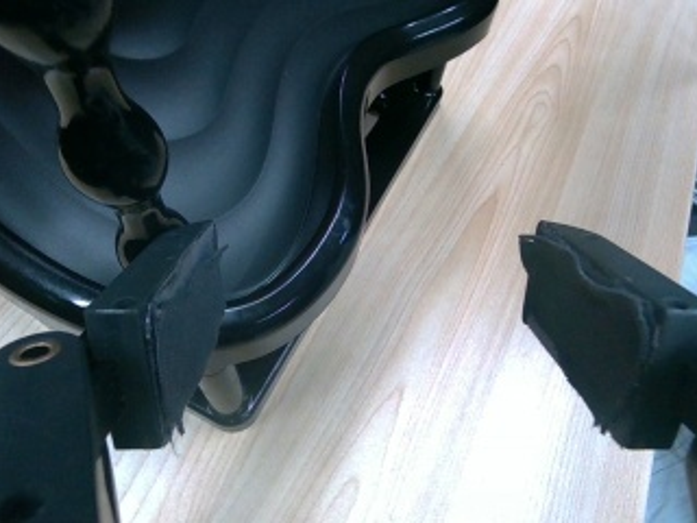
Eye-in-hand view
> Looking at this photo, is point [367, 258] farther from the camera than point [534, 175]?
no
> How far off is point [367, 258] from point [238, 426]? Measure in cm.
11.5cm
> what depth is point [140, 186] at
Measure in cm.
7.7cm
